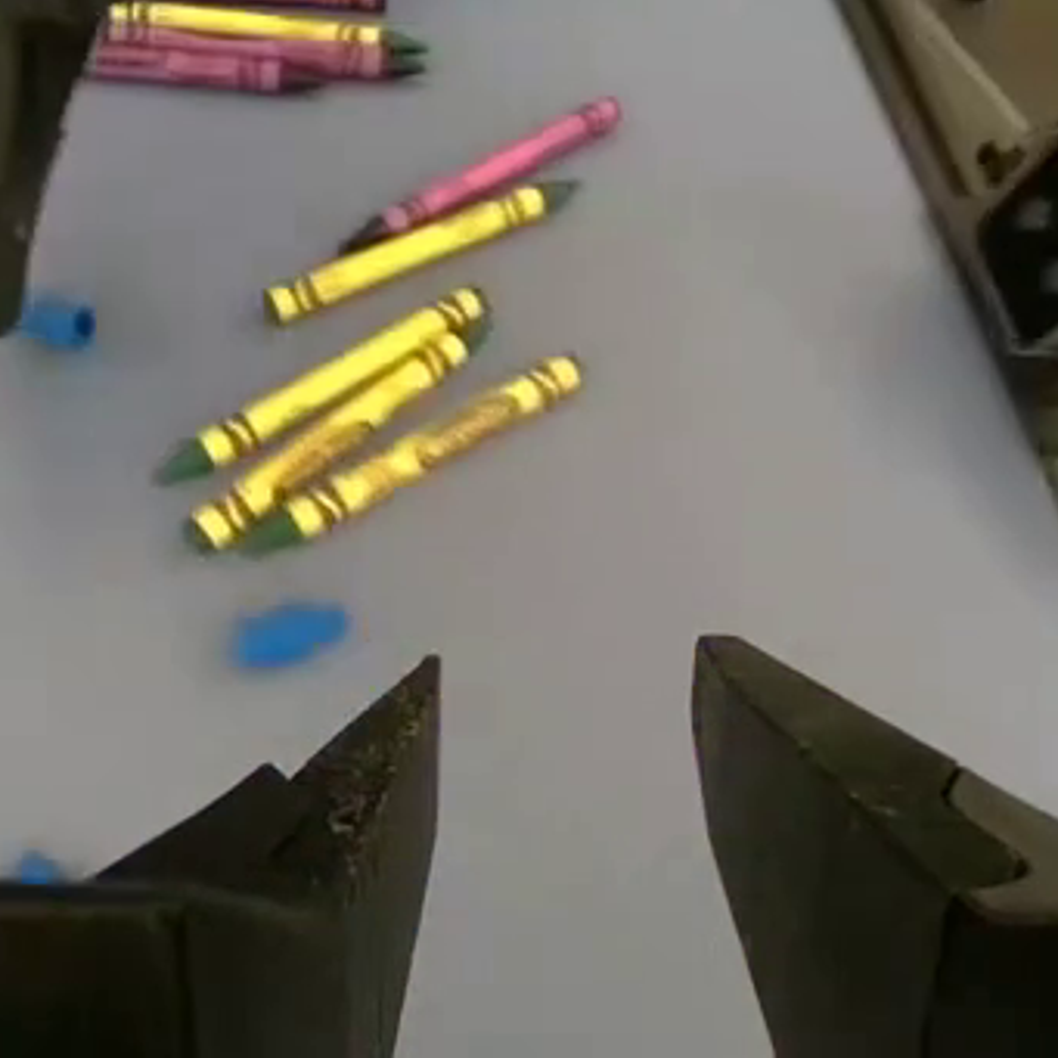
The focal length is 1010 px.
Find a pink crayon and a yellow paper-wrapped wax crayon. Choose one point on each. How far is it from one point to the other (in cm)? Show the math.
Pink crayon: at (591, 122), depth ≈ 28.0 cm
Yellow paper-wrapped wax crayon: at (516, 401), depth ≈ 24.0 cm
Gap across the image ≈ 8.6 cm
Depth gap = 28.0 − 24.0 = 4.0 cm
Distance = √(gap across the image² + depth gap²) = √(8.6² + 4.0²) = 9.5 cm
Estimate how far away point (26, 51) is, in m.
0.167
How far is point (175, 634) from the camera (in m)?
0.218
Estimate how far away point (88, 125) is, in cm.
27.5
